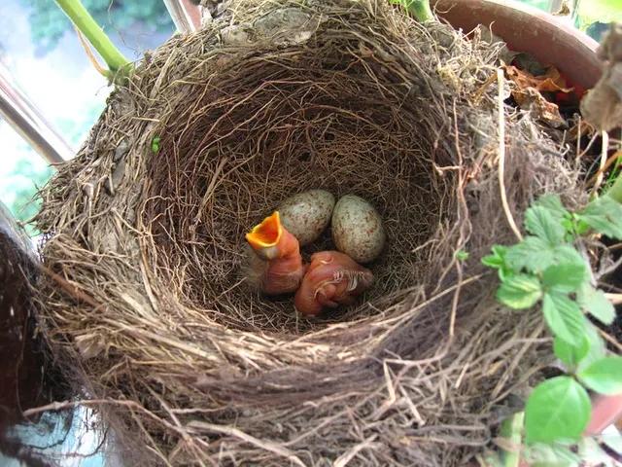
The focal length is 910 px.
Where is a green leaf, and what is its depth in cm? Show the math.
Pixel: (556, 411)
Opposite edges: (526, 440), (582, 386)
Apparent size = sqrt((582 - 526)**2 + (440 - 386)**2) = 78 px
True size ~ 2.2 cm
Depth = focal length * true size / apparent size = 910 * 2.2 / 78 = 25.7 cm
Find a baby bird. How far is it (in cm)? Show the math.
Pixel: (275, 257)
Opposite edges: (266, 217), (284, 293)
Apparent size = sqrt((284 - 266)**2 + (293 - 217)**2) = 78 px
True size ~ 3.1 cm
Depth = focal length * true size / apparent size = 910 * 3.1 / 78 = 36.2 cm
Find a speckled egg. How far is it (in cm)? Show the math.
Pixel: (358, 229)
Opposite edges: (344, 197), (370, 260)
Apparent size = sqrt((370 - 344)**2 + (260 - 197)**2) = 68 px
True size ~ 2.8 cm
Depth = focal length * true size / apparent size = 910 * 2.8 / 68 = 37.5 cm
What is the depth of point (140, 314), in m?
0.314
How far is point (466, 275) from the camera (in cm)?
29.8
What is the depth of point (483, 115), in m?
0.325
